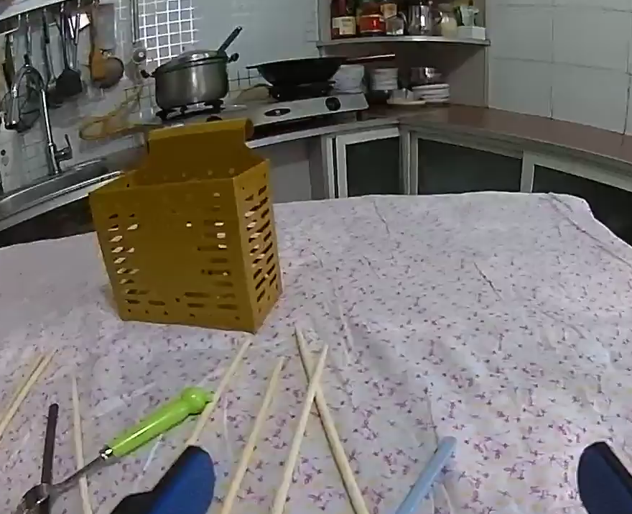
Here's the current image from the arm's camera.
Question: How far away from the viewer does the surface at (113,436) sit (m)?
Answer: Around 0.27 m.

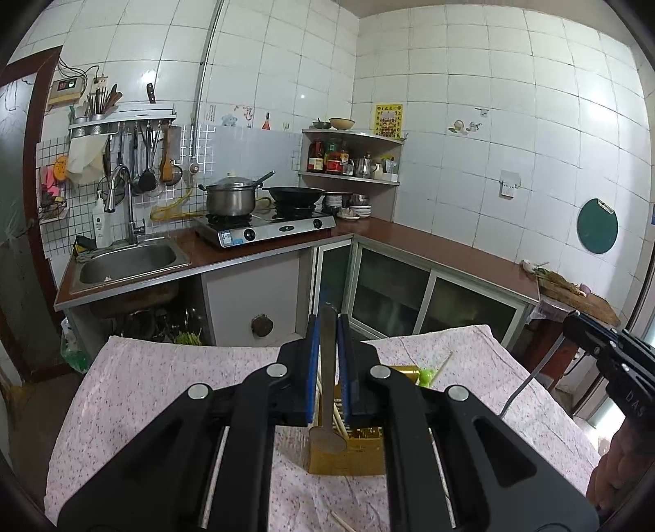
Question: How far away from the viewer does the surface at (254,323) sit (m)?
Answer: Around 1.24 m.

